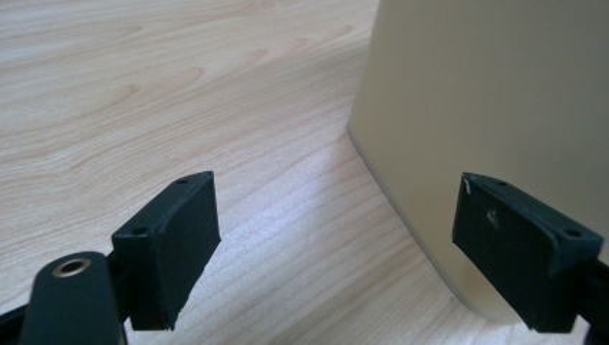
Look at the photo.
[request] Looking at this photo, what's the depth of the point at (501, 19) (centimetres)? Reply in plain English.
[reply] Relative to the camera, the point at (501, 19) sits at a depth of 7.9 centimetres.
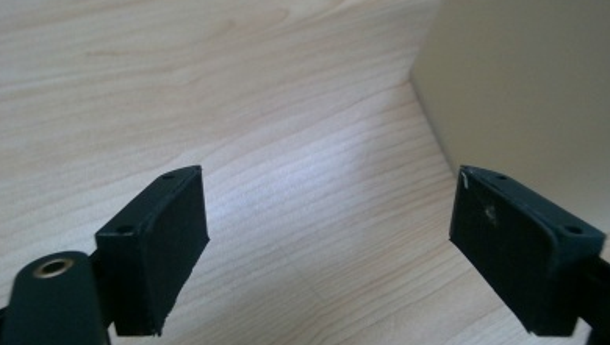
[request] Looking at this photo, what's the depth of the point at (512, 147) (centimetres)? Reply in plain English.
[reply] Relative to the camera, the point at (512, 147) sits at a depth of 15.9 centimetres.
